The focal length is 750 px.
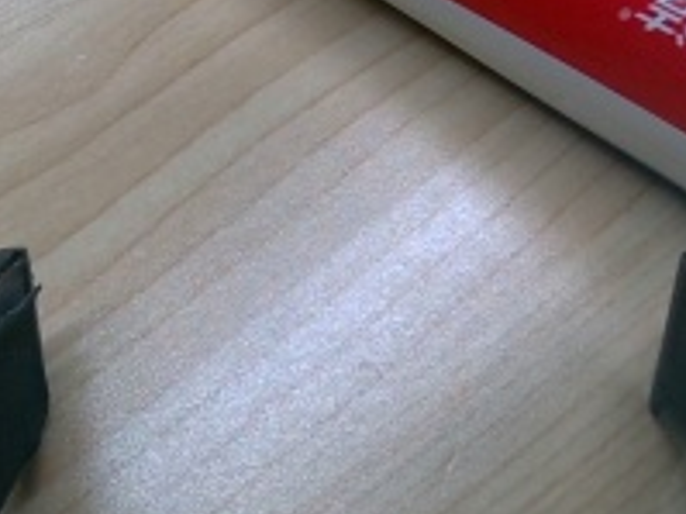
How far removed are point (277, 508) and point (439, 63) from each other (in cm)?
7.8

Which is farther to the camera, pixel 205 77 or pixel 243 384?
pixel 205 77

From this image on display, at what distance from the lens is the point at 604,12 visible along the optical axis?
104 millimetres

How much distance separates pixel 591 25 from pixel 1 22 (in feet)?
0.32

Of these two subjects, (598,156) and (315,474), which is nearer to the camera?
(315,474)

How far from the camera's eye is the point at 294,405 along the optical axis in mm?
101

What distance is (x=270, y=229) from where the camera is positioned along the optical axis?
11.3cm

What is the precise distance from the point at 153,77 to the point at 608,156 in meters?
0.07

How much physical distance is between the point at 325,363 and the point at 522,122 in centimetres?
5.3

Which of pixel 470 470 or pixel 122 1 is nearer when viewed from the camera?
pixel 470 470

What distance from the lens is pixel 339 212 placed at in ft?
0.38

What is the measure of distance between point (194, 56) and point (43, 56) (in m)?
0.03

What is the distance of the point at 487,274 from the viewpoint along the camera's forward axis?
11.2 cm

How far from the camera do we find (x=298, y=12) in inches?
5.28

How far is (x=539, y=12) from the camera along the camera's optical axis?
10.9cm

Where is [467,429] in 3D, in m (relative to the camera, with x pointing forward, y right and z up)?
(0.101, 0.017, -0.023)

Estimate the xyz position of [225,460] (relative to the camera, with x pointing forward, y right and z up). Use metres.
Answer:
(0.097, -0.016, -0.027)

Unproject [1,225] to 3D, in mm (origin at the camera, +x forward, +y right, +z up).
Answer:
(110, -51, 5)

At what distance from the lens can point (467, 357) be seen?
0.348 feet

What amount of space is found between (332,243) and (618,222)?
0.04m

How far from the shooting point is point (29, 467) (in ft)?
0.31
